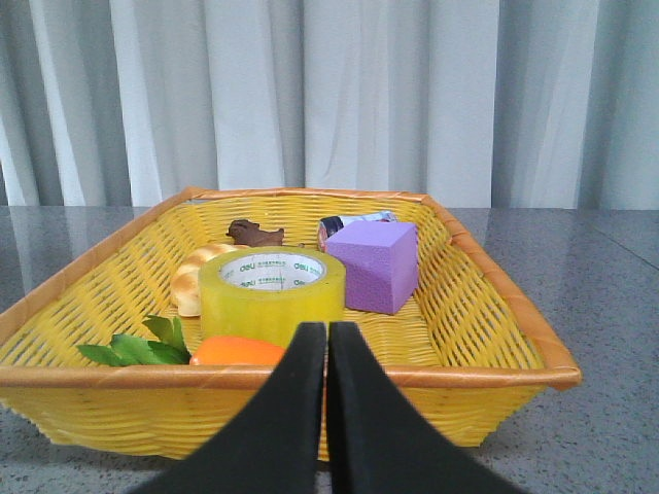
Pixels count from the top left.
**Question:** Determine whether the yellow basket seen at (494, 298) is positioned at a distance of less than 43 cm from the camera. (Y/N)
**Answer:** Y

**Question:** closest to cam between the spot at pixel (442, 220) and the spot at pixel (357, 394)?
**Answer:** Should be the spot at pixel (357, 394).

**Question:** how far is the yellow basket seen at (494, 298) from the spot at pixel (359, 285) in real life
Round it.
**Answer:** About 12 cm, straight-line.

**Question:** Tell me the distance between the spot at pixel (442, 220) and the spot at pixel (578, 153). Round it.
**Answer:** Close to 33 cm.

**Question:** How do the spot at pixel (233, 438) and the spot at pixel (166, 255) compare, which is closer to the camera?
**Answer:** The spot at pixel (233, 438), it seems.

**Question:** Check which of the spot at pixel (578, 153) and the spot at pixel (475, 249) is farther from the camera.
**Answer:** That would be the spot at pixel (578, 153).

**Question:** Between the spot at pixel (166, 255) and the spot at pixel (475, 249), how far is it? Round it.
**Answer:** Best guess: 26 cm.

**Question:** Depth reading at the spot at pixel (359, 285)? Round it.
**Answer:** 41 cm, roughly.

